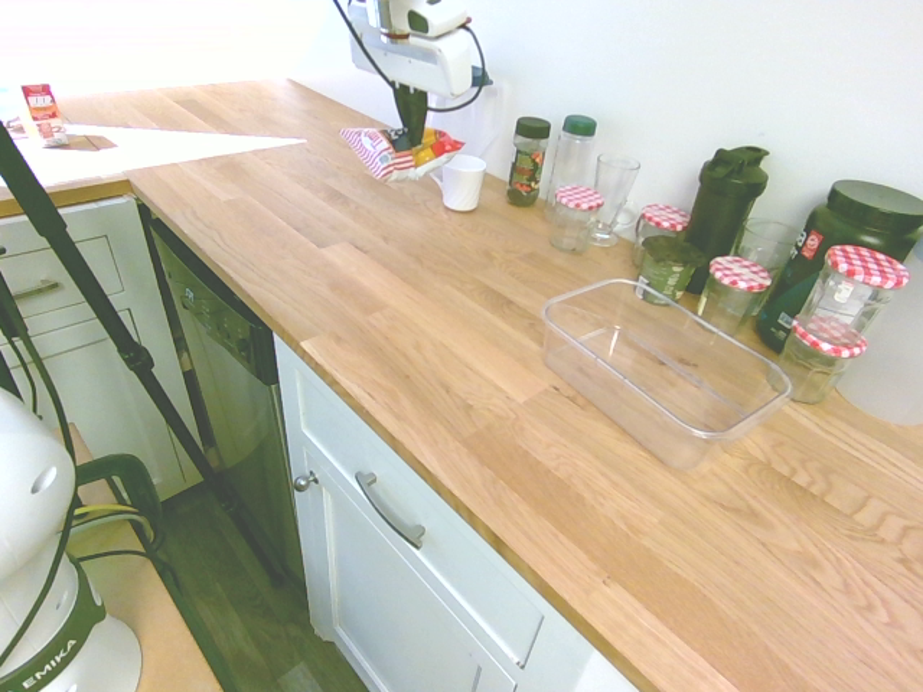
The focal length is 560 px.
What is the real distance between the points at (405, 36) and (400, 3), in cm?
4.7
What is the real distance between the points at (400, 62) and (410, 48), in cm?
2.9
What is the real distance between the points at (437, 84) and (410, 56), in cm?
5.2
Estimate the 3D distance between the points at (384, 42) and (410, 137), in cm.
13.3
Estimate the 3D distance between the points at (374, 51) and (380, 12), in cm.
8.6
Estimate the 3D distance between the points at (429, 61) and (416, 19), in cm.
5.7
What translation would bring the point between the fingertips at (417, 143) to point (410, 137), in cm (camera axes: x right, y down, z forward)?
-1.0, -0.4, -1.4
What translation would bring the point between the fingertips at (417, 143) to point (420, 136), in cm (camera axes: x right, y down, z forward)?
0.6, -0.5, -1.6
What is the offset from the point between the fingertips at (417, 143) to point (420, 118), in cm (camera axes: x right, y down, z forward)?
0.7, -2.1, -4.1
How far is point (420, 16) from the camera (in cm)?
66.5
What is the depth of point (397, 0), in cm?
66.9
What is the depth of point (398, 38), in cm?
71.4
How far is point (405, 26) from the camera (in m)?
0.68
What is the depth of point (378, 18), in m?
0.69
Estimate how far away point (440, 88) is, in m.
0.73
